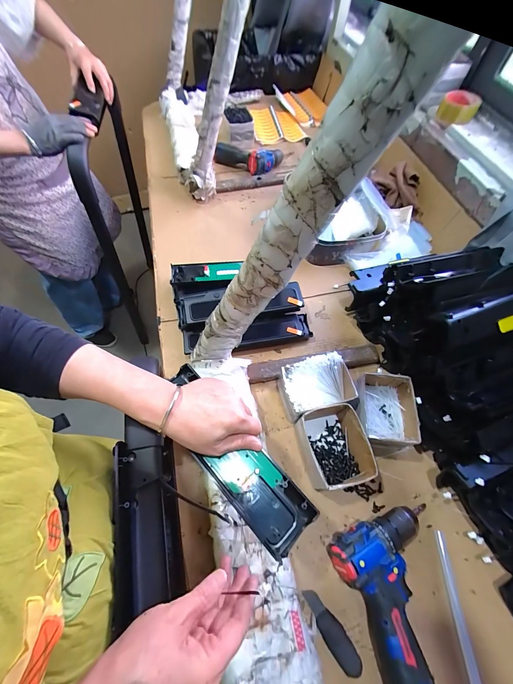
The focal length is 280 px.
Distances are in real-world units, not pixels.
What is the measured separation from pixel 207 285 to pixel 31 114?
0.77 m

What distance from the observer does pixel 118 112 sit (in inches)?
42.62

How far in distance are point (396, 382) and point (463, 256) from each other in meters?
0.29

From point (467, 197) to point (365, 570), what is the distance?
0.79m

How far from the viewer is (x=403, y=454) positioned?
0.51 meters

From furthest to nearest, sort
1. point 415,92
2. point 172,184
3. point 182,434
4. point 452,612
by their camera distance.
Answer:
point 172,184 → point 452,612 → point 182,434 → point 415,92

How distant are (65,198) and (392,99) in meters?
1.13

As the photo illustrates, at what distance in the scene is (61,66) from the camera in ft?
2.72

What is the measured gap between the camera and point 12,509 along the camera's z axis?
16.4 cm

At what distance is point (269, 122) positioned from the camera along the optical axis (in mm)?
1086

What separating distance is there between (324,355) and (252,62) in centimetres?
134.5

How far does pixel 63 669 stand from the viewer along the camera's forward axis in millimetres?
225

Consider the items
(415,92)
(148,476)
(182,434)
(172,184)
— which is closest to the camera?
(415,92)

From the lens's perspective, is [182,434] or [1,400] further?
[182,434]

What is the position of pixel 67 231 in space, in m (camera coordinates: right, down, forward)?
(-0.686, -0.402, 1.004)

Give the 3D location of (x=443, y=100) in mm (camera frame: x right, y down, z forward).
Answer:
(463, -596, 684)

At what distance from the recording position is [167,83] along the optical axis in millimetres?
1129

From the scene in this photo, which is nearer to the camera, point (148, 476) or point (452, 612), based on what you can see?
point (148, 476)

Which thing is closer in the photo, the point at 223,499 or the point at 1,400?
the point at 1,400

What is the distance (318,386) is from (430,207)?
61.4cm

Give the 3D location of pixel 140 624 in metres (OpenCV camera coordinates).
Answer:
(-0.091, 0.222, 0.218)

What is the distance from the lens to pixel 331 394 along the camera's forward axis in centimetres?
51.7

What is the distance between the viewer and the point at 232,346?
0.47m
